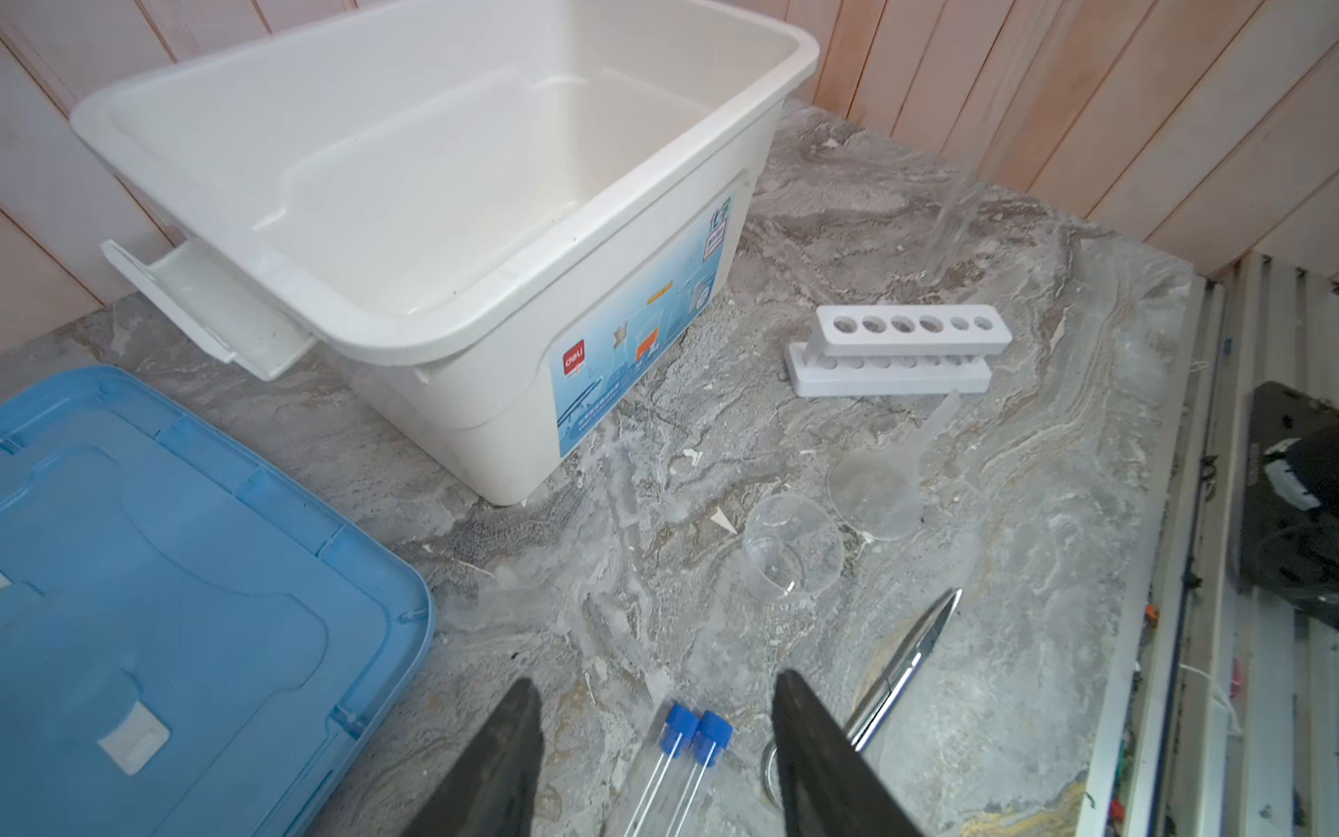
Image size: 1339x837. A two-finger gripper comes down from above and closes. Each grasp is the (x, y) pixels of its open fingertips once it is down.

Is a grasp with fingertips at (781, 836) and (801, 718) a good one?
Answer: No

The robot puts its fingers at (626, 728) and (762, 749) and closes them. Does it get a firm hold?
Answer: Yes

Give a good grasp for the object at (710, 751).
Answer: [[684, 793], [703, 686]]

